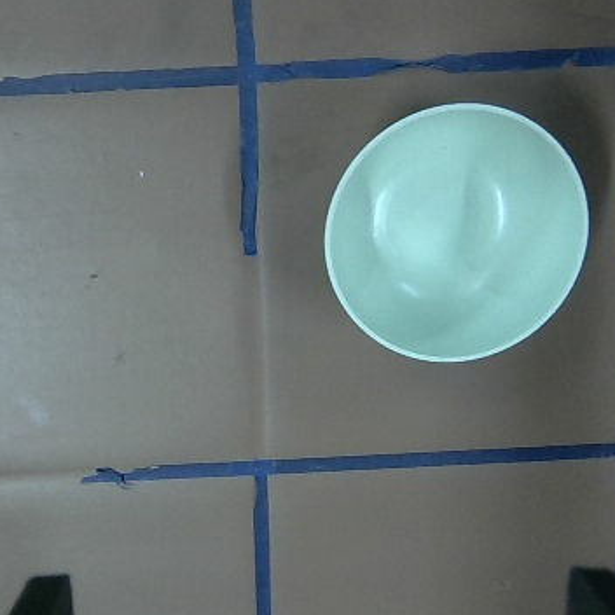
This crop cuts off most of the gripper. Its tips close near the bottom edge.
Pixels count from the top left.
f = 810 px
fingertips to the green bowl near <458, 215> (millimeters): 332
